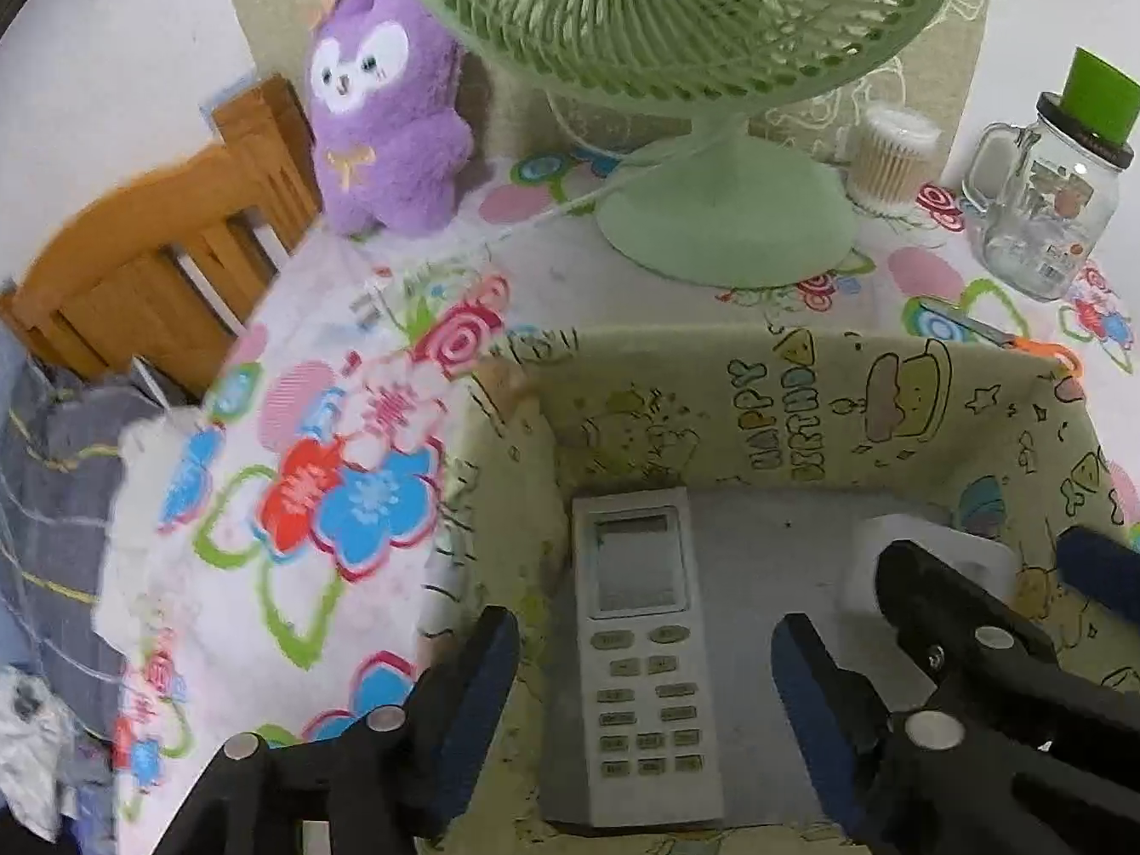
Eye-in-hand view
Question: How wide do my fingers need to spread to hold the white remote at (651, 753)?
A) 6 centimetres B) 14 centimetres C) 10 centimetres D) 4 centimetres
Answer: D)

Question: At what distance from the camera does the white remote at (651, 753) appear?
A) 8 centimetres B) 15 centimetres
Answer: B)

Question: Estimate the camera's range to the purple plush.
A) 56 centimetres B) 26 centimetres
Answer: B)

